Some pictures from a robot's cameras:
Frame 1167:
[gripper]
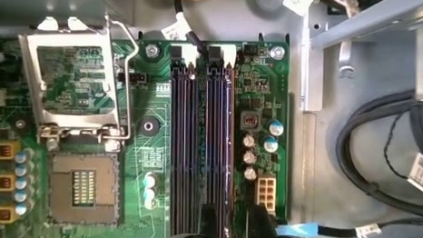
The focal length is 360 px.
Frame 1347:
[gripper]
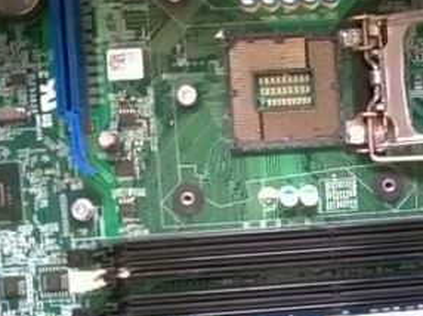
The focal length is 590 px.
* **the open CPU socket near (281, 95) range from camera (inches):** 8.5
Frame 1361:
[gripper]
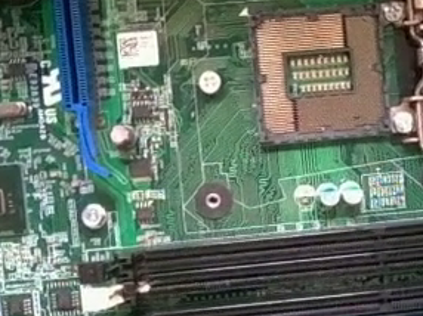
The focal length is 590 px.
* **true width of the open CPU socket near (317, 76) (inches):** 1.6
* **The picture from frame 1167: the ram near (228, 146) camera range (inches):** 7.7
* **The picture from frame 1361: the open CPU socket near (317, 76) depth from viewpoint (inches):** 7.4
